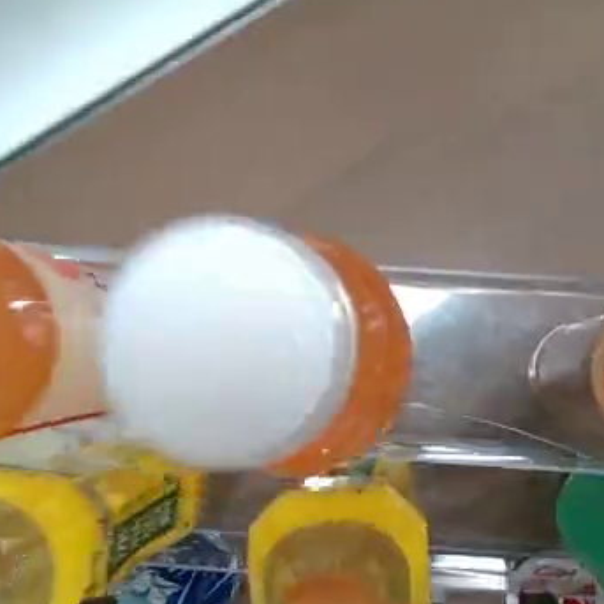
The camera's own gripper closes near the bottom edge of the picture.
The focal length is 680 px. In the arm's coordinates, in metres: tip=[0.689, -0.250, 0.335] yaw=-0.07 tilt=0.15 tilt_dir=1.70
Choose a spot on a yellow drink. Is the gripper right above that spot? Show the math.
Yellow drink: at (331, 594)
Where the gripper would land: (337, 557)
Error right in the image: about -0.001 m
Error up in the image: about -0.004 m
Image right, in the arm's axes = (cos(yaw), sin(yaw)) = (cos(-0.07), sin(-0.07)) = (0.998, -0.070)
Image up, in the arm's axes = (-sin(yaw), cos(yaw)) = (0.070, 0.998)
Move = error right * image right + error up * image up = -0.001 * (0.998, -0.070) + (-0.004) * (0.070, 0.998) = (-0.001, -0.004) m
New position = tip + move = (0.689, -0.250) + (-0.001, -0.004) = (0.688, -0.254) m
Length of the move = sqrt((-0.001)^2 + (-0.004)^2) = 0.004 m
Lined up (within 0.02 m)? 0.004 < 0.02, so yes
